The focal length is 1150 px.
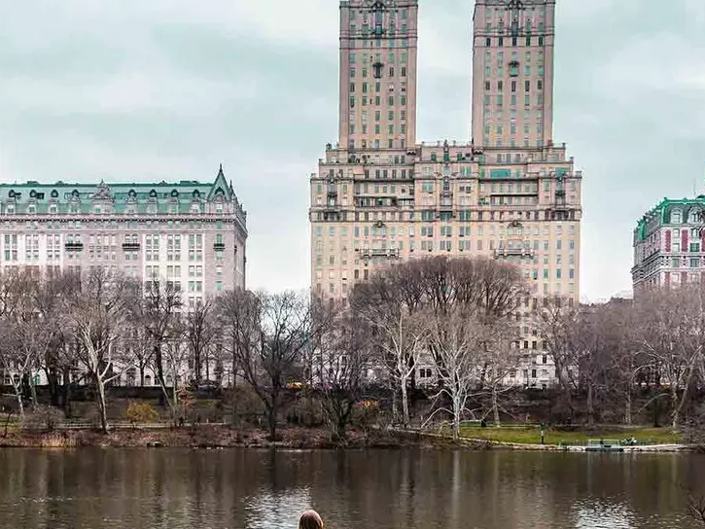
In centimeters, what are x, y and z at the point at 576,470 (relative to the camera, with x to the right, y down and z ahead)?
(841, 776, 4356)

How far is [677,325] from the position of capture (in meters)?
69.9

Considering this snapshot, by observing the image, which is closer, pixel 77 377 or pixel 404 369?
pixel 404 369

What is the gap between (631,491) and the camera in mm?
35785

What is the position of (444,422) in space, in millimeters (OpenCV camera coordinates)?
(4840, 8332, 60575)

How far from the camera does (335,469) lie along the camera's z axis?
42.9 m

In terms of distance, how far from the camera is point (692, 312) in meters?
71.6

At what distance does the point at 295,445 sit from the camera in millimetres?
53635

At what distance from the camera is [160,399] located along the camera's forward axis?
240 ft

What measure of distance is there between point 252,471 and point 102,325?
24666 mm

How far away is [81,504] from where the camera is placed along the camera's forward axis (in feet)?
99.1

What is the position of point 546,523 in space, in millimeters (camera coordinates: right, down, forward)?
(4773, 6383, 28382)

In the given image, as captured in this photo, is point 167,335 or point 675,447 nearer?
point 675,447

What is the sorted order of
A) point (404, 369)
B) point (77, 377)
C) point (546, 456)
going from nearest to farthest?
point (546, 456), point (404, 369), point (77, 377)

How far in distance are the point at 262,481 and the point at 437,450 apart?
16977 millimetres

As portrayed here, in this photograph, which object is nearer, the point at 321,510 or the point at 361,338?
the point at 321,510

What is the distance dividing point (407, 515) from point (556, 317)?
161 ft

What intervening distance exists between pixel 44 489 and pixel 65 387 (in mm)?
36627

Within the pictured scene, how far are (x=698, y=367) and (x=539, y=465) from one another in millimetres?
24596

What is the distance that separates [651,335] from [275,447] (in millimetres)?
27811

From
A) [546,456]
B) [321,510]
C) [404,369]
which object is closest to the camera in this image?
[321,510]

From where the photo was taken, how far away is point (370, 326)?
69.9 meters

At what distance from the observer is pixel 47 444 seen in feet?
167
